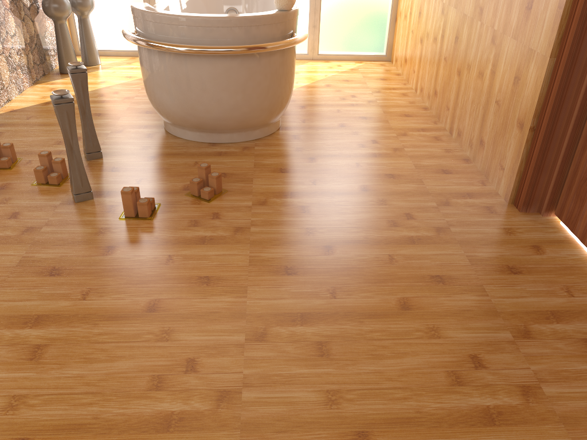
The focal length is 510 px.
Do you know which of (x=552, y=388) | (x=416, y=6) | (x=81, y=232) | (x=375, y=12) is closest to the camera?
(x=552, y=388)

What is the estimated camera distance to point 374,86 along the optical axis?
3843 millimetres

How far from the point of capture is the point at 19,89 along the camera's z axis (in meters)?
3.40

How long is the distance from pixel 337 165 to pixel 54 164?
4.47 feet

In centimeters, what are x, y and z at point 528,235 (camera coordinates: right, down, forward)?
(97, 6, 210)

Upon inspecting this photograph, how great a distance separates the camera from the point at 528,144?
7.12 feet

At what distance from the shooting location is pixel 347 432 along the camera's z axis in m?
1.28

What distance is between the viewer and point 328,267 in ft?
6.14

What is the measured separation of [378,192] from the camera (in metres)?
2.38

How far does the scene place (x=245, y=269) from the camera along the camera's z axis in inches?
72.6

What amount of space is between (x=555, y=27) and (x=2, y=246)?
227 centimetres

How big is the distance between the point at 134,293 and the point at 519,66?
1848 mm

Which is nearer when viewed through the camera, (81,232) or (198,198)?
(81,232)

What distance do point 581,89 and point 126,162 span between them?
6.79ft

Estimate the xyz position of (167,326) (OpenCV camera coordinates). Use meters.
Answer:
(-0.39, 0.33, 1.58)

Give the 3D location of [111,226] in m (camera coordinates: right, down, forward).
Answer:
(-0.74, 0.02, 2.07)

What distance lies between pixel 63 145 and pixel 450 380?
2.29 metres

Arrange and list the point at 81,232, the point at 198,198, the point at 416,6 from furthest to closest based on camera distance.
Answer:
the point at 416,6
the point at 198,198
the point at 81,232

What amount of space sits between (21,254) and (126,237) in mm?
374

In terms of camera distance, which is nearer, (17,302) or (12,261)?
(17,302)

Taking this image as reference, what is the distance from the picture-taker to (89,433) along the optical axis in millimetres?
1256

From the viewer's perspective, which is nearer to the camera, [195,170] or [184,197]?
[184,197]

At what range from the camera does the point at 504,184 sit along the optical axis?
2354mm
